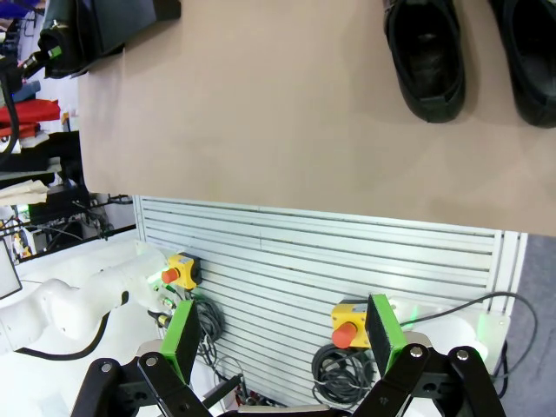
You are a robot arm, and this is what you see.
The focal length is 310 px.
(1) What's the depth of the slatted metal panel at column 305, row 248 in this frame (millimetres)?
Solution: 642 mm.
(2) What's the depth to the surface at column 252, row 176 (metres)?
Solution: 0.500 m.
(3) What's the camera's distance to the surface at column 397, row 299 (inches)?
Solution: 21.6 in.
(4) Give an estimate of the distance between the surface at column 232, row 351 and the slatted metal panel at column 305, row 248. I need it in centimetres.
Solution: 45.3 cm.
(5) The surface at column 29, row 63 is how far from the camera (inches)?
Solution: 18.6 in.
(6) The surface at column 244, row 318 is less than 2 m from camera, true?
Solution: Yes.
